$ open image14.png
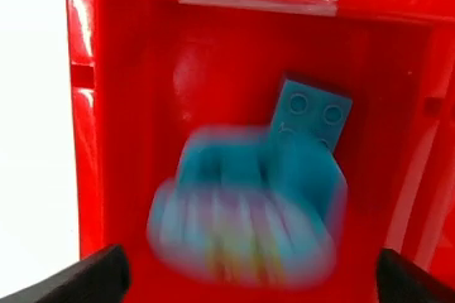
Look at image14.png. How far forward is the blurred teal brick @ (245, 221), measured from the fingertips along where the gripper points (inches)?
0.9 in.
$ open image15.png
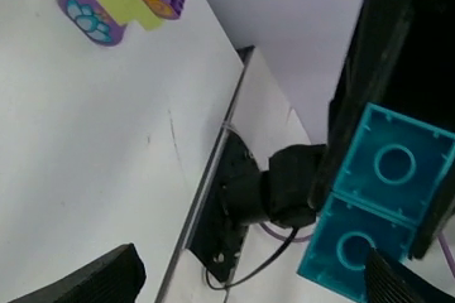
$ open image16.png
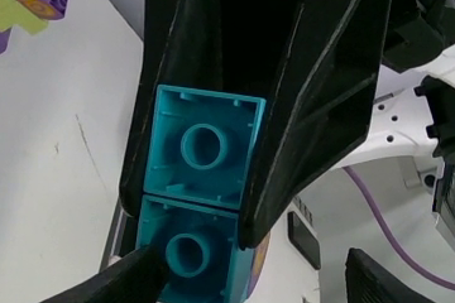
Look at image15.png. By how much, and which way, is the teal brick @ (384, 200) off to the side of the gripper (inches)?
Right 1.7 in.
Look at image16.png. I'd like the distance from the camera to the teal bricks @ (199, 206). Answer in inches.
5.4 in.
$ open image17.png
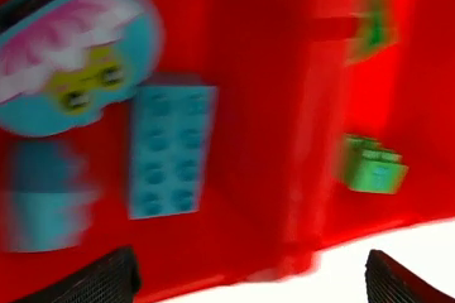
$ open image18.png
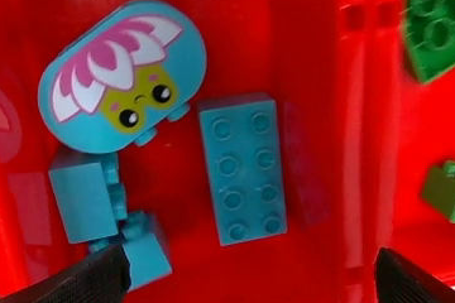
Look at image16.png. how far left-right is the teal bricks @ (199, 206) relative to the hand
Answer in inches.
Left 0.5 in.
